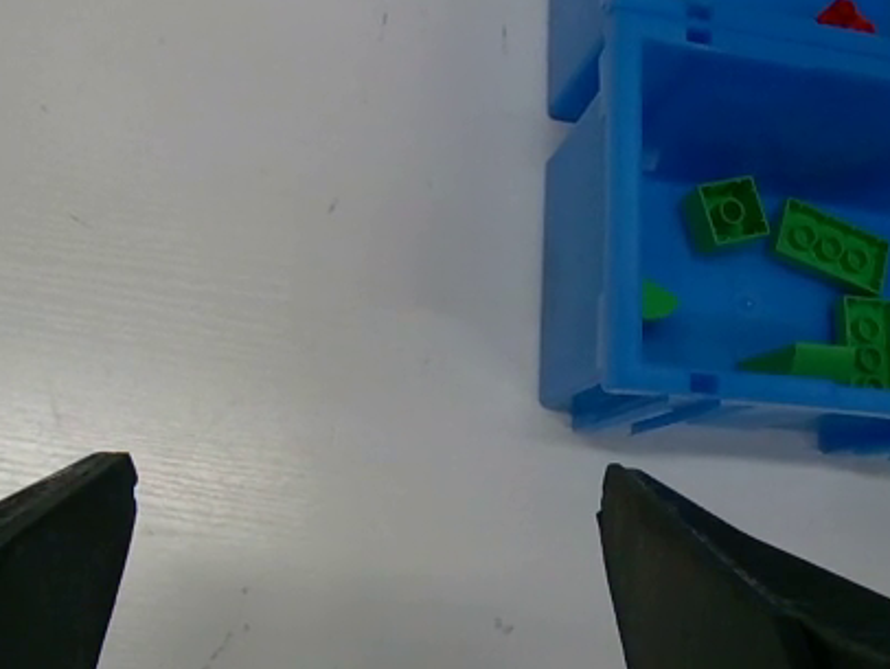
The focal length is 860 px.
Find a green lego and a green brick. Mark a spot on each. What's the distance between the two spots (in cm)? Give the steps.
Green lego: pixel (831, 248), depth ≈ 45.1 cm
Green brick: pixel (866, 321), depth ≈ 44.7 cm
Gap across the image ≈ 4.2 cm
Depth gap = 45.1 - 44.7 = 0.4 cm
Total distance = sqrt(gap across the image^2 + depth gap^2) = sqrt(4.2^2 + 0.4^2) = 4.2 cm
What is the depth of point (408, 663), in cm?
38.0
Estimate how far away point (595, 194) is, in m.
0.358
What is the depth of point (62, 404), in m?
0.373
